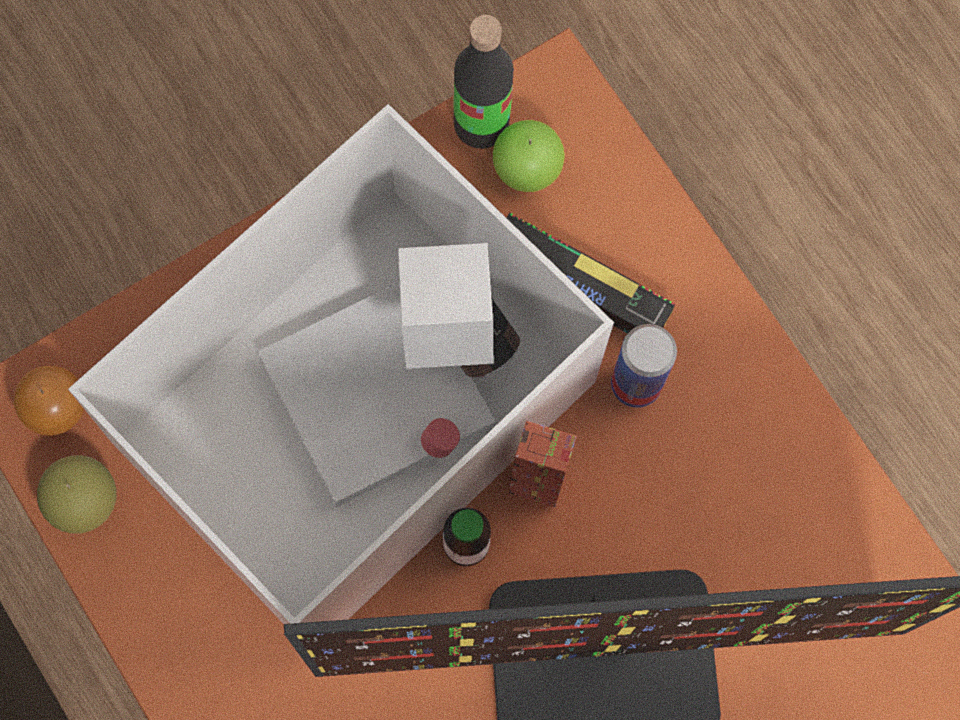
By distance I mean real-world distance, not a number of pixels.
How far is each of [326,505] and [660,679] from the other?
1.235 ft

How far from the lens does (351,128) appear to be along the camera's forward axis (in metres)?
2.656

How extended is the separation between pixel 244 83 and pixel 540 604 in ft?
3.707

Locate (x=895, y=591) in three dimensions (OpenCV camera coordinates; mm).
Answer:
(321, 179, 1422)

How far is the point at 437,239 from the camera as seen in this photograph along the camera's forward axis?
1.940m

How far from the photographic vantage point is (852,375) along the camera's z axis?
2572 millimetres

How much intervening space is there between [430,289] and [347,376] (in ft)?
0.728

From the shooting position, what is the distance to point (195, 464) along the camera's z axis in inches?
73.75

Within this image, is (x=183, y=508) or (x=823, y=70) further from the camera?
(x=823, y=70)

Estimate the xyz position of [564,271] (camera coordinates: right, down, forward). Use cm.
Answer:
(8.7, -9.1, 189.6)

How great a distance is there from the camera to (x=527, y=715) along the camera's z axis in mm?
1806

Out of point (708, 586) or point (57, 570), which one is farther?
point (57, 570)

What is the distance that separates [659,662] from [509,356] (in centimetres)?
33.7

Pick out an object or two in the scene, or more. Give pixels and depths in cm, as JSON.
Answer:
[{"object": "bottle", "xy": [482, 86], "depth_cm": 182.5}, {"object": "box", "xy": [446, 305], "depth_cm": 167.9}]

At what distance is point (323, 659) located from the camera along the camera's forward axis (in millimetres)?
1586

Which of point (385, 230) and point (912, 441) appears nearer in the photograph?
point (385, 230)

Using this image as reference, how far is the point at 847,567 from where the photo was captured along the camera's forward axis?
1.860 metres

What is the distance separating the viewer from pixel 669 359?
1.774 metres
